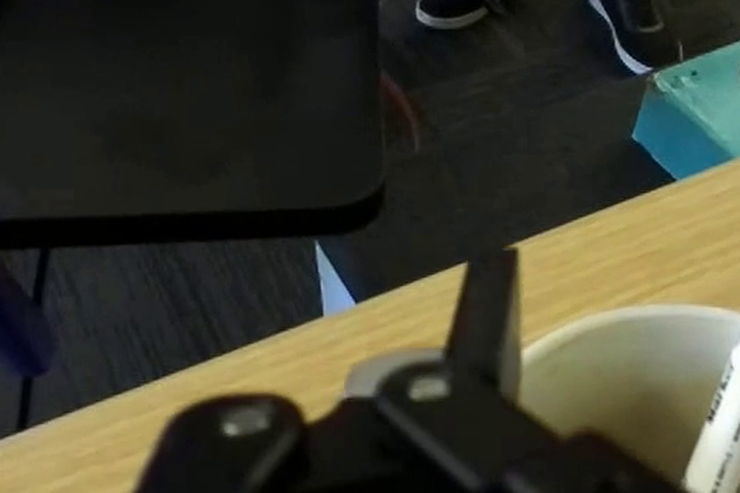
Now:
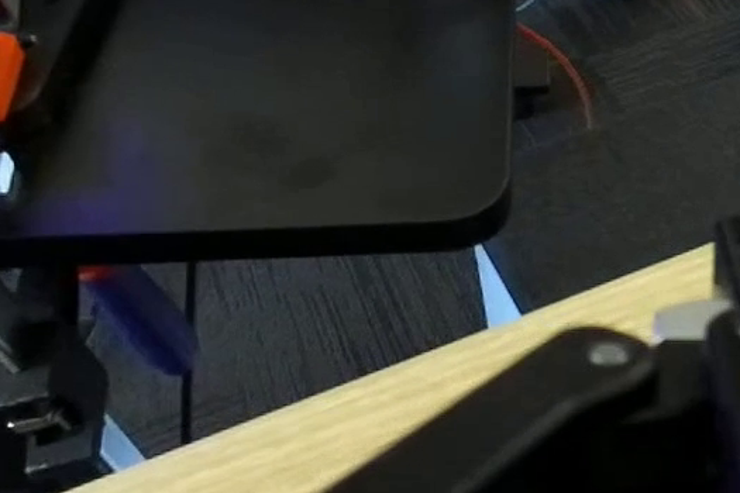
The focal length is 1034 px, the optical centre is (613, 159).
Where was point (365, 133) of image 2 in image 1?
[250, 131]
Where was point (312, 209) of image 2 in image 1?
[205, 196]
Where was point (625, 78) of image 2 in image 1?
[445, 111]
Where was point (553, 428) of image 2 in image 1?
on the gripper
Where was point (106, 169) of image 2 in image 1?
[1, 161]
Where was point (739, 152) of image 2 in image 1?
[566, 170]
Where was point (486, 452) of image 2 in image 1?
on the gripper
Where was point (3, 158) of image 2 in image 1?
out of view
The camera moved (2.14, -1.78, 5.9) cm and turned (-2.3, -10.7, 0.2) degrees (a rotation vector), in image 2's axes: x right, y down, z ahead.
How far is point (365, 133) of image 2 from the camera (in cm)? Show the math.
Match in image 1: (250, 131)
Lens distortion: small
With the camera's turn undone = (250, 131) rotated by (2.3, 10.7, -0.2) degrees = (455, 92)
Parallax in x = 455 − 365 = 90 px
Pixels from centre = 455 − 613 = -158 px
Depth = (focal length × move right − pixels from centre × move ahead) ÷ parallax = (1034 × 2.14 − (-158) × 5.9) ÷ 90 = (2212.76 − (-932.2)) ÷ 90 = 3144.96 ÷ 90 = 34.9 cm
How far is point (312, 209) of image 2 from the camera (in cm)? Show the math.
Match in image 1: (205, 196)
Lens distortion: small
With the camera's turn undone = (205, 196) rotated by (2.3, 10.7, -0.2) degrees = (415, 155)
Parallax in x = 415 − 312 = 103 px
Pixels from centre = 415 − 613 = -198 px
Depth = (focal length × move right − pixels from centre × move ahead) ÷ parallax = (1034 × 2.14 − (-198) × 5.9) ÷ 103 = (2212.76 − (-1168.2)) ÷ 103 = 3380.96 ÷ 103 = 32.8 cm
